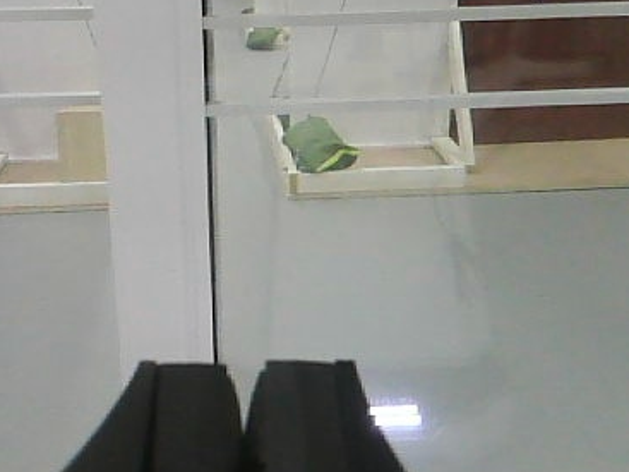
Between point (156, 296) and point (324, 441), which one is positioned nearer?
point (324, 441)

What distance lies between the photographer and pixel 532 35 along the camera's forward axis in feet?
1.965

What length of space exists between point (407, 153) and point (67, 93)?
0.244 m

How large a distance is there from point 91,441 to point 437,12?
0.525 meters

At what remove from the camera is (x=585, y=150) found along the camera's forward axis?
2.087 feet

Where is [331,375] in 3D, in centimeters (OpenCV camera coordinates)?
(0.2, 1.7, 10.4)

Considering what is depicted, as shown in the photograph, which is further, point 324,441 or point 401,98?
point 401,98

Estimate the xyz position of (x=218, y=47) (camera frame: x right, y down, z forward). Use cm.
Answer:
(-6.4, -12.5, 55.7)

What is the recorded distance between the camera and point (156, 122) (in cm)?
55.9

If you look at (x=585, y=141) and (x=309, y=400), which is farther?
(x=585, y=141)

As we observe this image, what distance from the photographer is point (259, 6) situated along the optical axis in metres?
0.552

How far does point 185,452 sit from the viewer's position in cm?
9.1

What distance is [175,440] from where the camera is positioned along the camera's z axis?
0.093 metres

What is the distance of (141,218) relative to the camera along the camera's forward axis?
58.2 centimetres

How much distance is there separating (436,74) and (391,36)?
1.69 inches

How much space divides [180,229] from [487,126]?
232 millimetres

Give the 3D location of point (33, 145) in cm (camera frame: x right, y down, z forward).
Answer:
(-20.1, -6.5, 59.2)

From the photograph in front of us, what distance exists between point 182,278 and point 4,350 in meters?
0.165

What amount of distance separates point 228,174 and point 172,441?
0.504 meters

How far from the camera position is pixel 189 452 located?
91 millimetres

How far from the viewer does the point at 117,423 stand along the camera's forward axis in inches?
3.79
